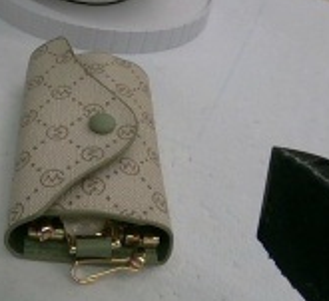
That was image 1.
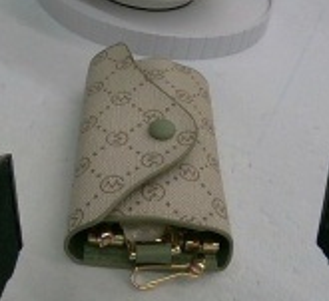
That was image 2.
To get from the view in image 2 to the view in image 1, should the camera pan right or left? right
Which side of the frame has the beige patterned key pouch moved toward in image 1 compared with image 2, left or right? left
